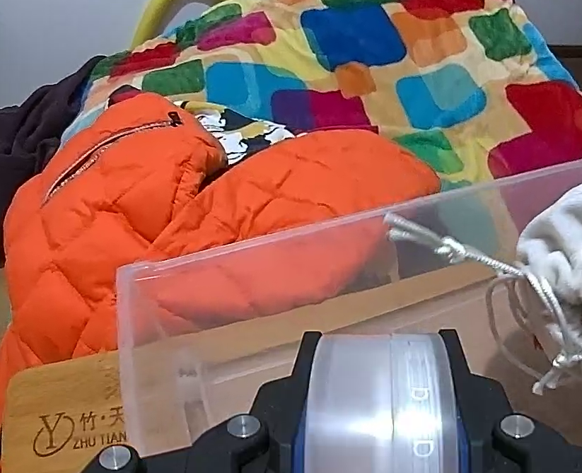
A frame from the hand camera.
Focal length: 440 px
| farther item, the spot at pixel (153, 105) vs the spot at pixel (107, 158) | spot at pixel (153, 105) |
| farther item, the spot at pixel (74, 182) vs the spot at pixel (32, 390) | spot at pixel (74, 182) |
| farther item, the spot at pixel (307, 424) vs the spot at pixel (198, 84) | spot at pixel (198, 84) |
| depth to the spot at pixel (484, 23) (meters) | 0.627 |
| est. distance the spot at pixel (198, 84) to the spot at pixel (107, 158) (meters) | 0.335 |
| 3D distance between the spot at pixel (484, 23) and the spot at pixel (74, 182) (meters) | 0.667 |
